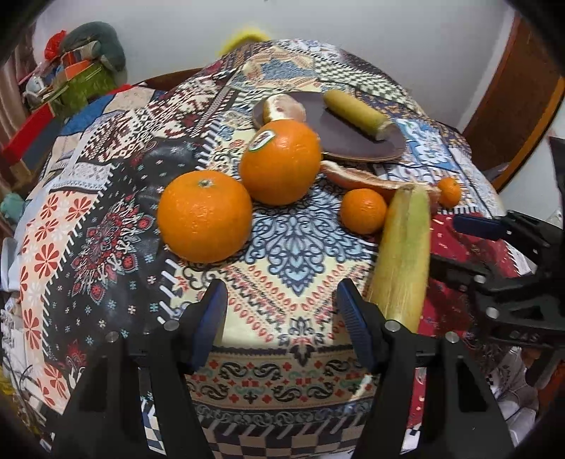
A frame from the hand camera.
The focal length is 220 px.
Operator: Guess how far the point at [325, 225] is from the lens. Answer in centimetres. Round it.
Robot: 16
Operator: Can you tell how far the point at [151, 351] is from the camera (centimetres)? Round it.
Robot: 6
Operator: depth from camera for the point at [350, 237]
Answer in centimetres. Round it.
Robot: 15
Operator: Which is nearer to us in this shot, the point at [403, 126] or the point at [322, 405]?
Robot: point at [322, 405]
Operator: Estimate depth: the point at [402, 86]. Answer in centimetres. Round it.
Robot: 128
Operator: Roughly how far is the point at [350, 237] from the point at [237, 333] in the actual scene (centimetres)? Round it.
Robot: 10
